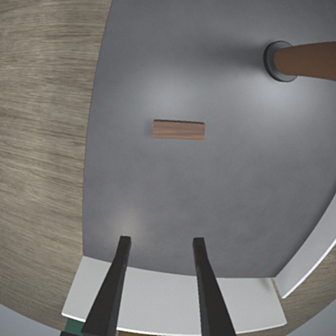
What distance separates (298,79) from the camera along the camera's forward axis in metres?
0.343

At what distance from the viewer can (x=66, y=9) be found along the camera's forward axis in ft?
2.299

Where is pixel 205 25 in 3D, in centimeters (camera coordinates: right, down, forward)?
(7.7, -27.4, 30.3)

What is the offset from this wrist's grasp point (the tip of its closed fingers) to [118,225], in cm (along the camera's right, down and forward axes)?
(-12.6, 9.7, 34.9)

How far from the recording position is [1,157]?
104.3 centimetres

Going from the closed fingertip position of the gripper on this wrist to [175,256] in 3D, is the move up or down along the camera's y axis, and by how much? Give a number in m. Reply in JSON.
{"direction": "down", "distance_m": 0.209}

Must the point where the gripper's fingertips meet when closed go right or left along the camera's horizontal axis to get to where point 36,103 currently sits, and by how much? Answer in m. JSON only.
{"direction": "left", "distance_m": 0.749}

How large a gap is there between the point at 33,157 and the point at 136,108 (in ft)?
3.452

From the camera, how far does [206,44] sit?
0.320 m

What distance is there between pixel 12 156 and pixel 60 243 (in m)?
0.804

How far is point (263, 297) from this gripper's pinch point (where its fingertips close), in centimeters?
74.5

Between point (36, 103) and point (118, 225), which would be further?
point (36, 103)

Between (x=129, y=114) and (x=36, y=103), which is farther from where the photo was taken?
(x=36, y=103)

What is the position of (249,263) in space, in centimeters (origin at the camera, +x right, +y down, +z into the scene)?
(28.6, 32.7, 58.4)

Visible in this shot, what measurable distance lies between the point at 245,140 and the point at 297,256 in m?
0.528

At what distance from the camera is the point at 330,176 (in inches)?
17.71

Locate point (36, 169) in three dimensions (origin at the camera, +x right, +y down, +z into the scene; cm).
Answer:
(-86.7, 1.2, 108.9)

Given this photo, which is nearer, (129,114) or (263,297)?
(129,114)

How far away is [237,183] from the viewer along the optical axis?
1.466 feet

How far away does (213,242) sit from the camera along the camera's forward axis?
0.528 meters

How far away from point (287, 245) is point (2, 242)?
237.6cm

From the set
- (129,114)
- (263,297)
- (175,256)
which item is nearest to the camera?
(129,114)

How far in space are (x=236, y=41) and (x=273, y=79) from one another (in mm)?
112

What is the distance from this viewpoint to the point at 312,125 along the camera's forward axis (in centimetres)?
38.8

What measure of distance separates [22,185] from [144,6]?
1393mm

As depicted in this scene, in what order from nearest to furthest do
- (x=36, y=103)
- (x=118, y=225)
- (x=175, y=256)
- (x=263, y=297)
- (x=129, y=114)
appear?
(x=129, y=114)
(x=118, y=225)
(x=175, y=256)
(x=263, y=297)
(x=36, y=103)

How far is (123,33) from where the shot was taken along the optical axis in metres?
0.307
